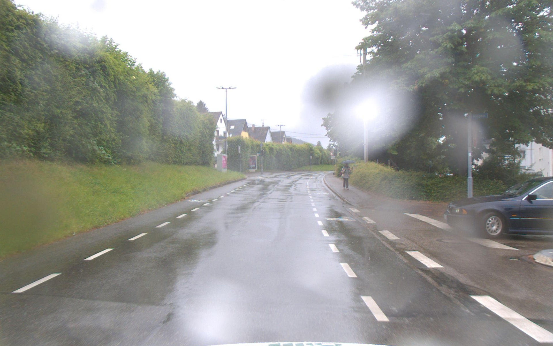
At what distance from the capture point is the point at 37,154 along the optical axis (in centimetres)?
1509

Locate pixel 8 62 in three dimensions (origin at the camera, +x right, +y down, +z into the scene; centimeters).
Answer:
(-744, -279, 1270)

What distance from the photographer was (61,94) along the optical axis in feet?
51.8

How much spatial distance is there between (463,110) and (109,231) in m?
13.9

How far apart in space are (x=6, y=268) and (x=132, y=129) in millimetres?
16094

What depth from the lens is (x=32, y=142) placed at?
47.9 feet

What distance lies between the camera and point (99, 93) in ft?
62.2

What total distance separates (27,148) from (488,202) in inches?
472

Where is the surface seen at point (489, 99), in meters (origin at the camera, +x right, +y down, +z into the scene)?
(8.56, -2.74, 19.06)

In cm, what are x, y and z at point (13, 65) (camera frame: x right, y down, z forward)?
(-747, -279, 1299)

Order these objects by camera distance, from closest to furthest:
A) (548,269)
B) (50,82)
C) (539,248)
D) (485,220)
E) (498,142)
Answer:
(548,269)
(539,248)
(485,220)
(50,82)
(498,142)

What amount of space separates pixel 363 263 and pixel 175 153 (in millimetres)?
25414

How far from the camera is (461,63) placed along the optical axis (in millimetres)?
17241

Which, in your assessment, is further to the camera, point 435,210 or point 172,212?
point 435,210

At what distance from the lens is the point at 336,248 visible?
29.5ft

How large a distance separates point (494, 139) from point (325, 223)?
31.1 feet

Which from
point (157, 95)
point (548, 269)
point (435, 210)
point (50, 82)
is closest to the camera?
point (548, 269)

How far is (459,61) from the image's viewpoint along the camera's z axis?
60.9 feet

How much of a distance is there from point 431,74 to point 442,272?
10439mm

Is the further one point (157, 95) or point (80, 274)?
point (157, 95)

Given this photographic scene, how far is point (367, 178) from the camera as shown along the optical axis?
86.3 ft

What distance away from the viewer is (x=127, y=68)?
73.0ft

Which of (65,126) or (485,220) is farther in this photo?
(65,126)
